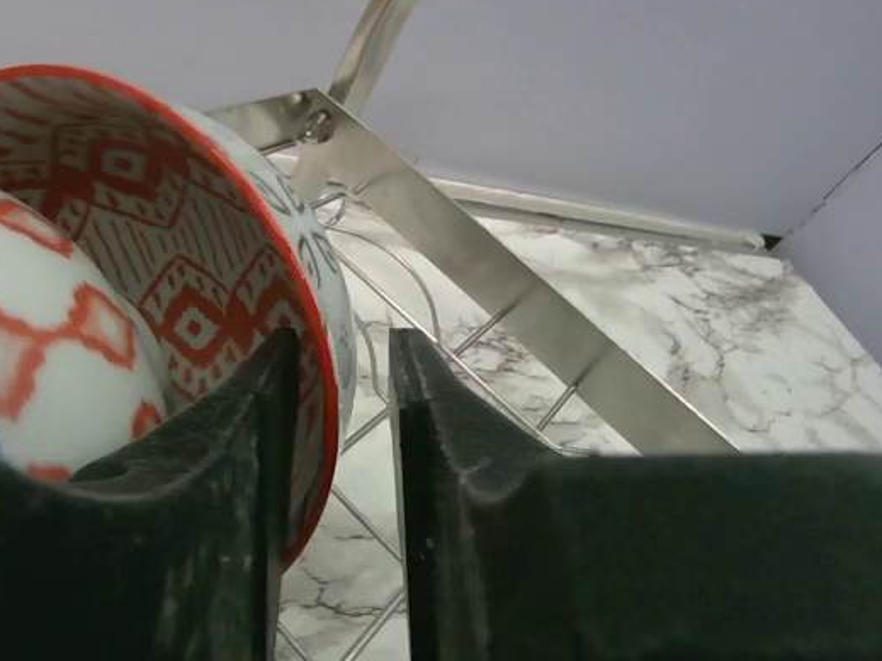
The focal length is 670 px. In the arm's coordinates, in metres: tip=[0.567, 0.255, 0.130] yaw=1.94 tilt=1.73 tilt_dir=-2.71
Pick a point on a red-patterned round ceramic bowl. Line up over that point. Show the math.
Red-patterned round ceramic bowl: pixel (199, 231)
Going straight down, the gripper lands at: (233, 553)
Gap right in the picture ~ -0.037 m
Gap up in the picture ~ 0.026 m
Picture right, in the arm's axes = (cos(yaw), sin(yaw)) = (cos(1.94), sin(1.94)) = (-0.361, 0.933)
Picture up, in the arm's axes = (-sin(yaw), cos(yaw)) = (-0.933, -0.361)
Move = gap right * picture right + gap up * picture up = -0.037 * (-0.361, 0.933) + 0.026 * (-0.933, -0.361) = (-0.011, -0.044) m
Goal = tip + move = (0.567, 0.255) + (-0.011, -0.044) = (0.556, 0.211) m
Length of the move = sqrt((-0.011)**2 + (-0.044)**2) = 0.045 m
Already lined up (within 0.02 m)? 0.045 >= 0.02, so no
